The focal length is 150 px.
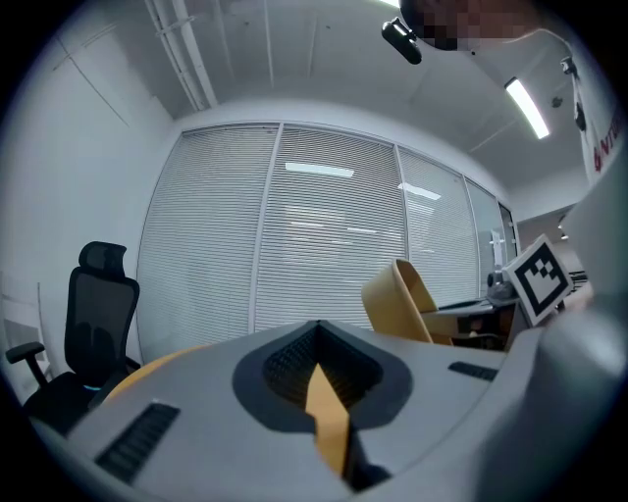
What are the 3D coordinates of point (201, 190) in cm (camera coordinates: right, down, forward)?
(-76.8, -40.6, 81.3)

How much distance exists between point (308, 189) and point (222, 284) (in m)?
0.78

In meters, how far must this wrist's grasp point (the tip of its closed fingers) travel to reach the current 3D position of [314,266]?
0.74

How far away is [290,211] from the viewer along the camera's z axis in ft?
2.84

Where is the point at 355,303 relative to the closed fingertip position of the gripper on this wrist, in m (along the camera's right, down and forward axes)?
(0.231, 0.264, 0.738)

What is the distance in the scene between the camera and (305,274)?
83.5 centimetres

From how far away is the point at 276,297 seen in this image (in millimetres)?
802

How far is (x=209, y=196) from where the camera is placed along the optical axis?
32.13 inches

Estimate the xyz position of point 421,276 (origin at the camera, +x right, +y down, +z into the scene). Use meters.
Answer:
(0.745, 0.185, 0.911)

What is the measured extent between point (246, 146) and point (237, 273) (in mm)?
890

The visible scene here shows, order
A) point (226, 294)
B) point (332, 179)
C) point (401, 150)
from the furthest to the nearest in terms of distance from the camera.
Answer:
1. point (401, 150)
2. point (332, 179)
3. point (226, 294)

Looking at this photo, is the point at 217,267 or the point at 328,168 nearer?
the point at 217,267

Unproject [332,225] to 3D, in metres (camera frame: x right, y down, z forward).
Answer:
(0.098, -0.151, 0.886)

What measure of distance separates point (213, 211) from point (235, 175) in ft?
0.91

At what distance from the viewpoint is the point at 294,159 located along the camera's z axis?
0.91m

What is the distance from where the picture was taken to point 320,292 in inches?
32.79

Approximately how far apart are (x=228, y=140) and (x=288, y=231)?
888 millimetres

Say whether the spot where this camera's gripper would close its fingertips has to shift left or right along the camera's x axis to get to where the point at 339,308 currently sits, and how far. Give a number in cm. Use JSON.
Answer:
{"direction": "right", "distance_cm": 12.8}

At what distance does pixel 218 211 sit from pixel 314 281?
0.74 meters

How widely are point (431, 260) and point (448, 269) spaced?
0.755 ft

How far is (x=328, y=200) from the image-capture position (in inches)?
35.53

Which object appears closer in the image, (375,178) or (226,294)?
(226,294)

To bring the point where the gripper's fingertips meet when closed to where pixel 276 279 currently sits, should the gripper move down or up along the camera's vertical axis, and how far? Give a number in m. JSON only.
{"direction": "down", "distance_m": 0.111}

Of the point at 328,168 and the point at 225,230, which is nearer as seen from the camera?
the point at 225,230

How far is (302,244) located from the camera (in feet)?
2.80

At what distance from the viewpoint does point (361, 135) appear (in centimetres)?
99.3

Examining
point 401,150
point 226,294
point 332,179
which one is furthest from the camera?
point 401,150
